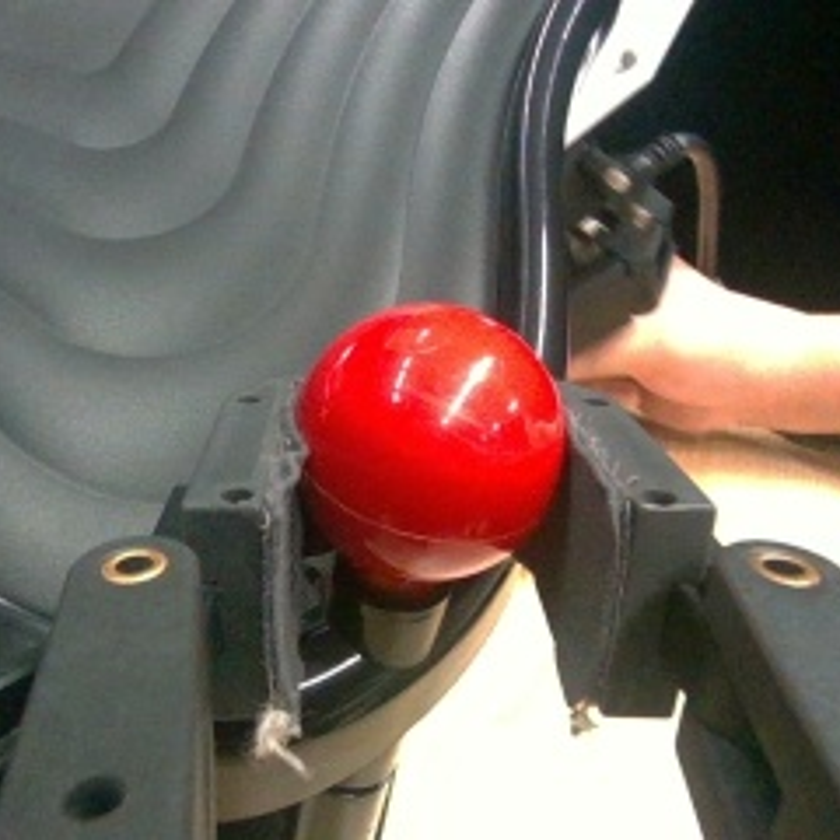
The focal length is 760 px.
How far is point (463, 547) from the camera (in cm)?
8.6
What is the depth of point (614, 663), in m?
0.080
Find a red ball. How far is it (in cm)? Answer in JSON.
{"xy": [432, 435], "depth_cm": 8.3}
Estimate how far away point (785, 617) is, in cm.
6.4
